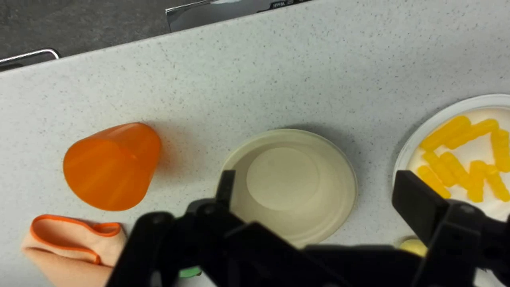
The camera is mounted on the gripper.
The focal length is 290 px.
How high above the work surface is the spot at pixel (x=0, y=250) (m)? 0.000 metres
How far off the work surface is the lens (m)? 0.314 metres
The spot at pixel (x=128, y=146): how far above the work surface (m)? 0.073 metres
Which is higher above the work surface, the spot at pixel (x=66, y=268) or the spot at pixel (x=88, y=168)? The spot at pixel (x=88, y=168)
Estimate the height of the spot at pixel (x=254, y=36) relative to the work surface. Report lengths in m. 0.000 metres
